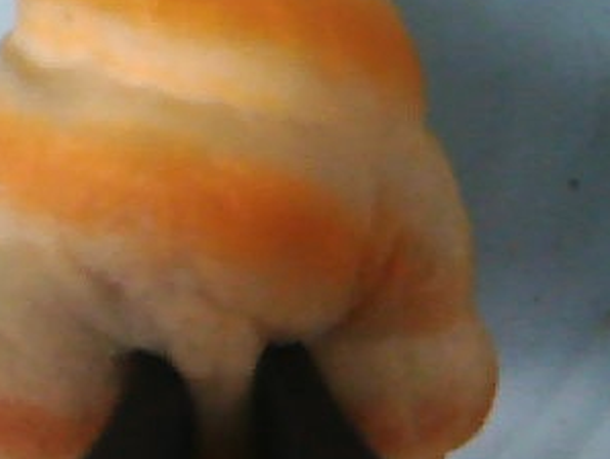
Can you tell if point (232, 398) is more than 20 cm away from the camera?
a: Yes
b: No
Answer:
b
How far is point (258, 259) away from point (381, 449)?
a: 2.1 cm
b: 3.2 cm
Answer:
b
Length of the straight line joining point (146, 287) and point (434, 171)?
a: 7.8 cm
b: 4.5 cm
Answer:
b
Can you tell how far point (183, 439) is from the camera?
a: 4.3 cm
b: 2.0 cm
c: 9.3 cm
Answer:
c
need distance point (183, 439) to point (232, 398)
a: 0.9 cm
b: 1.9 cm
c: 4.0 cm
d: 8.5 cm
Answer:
a
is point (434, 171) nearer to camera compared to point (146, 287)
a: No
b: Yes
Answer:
a
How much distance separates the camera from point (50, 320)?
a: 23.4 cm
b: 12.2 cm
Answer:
b
